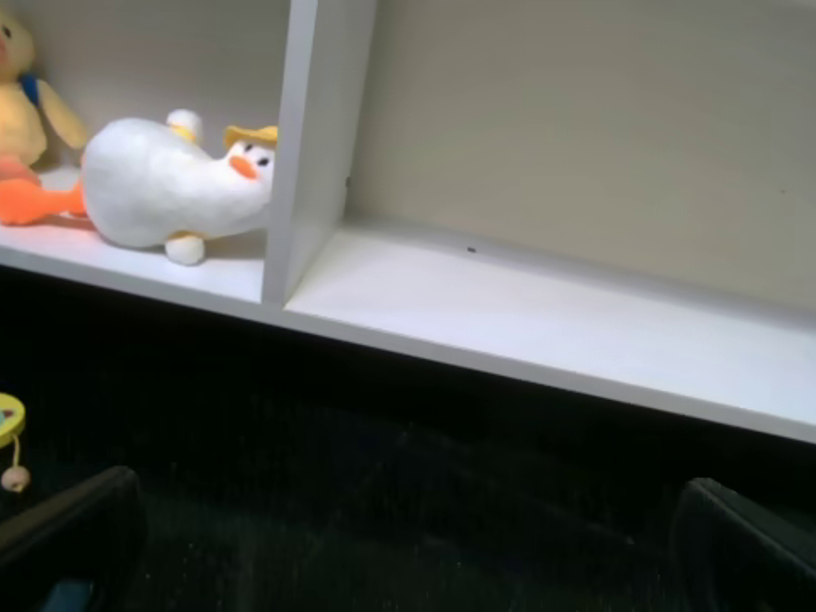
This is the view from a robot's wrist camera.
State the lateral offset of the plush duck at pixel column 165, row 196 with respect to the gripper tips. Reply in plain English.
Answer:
Should be 0.145 meters to the left.
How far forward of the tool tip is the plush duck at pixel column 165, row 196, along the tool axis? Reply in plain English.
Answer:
Something like 0.237 meters.
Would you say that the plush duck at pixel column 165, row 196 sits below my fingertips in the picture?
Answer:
No.
